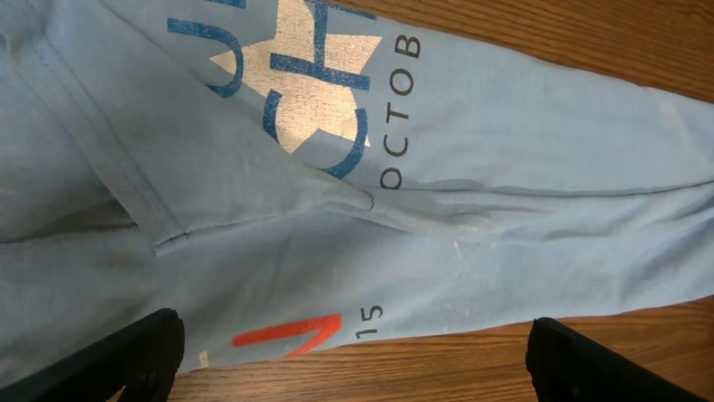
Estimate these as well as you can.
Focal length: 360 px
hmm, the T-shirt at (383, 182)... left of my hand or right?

Right.

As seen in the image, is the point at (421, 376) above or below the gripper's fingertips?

Below.

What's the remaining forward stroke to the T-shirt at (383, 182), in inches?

Approx. 4.8 in.

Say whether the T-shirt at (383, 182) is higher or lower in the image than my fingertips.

Higher.

